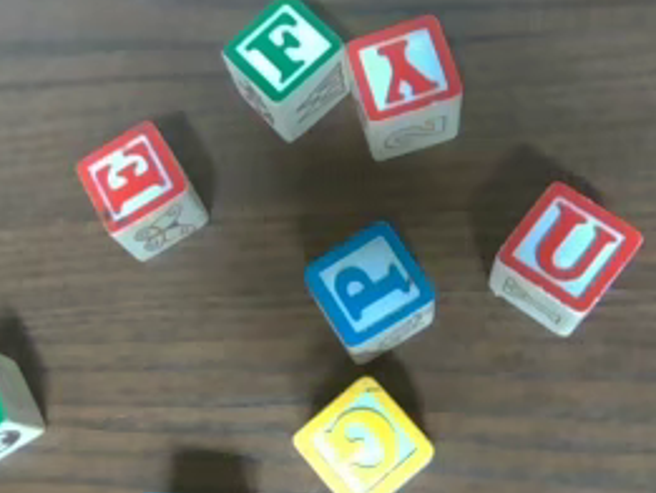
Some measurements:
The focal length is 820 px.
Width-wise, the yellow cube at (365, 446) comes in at 3cm.
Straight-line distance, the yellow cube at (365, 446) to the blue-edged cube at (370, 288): 5cm.
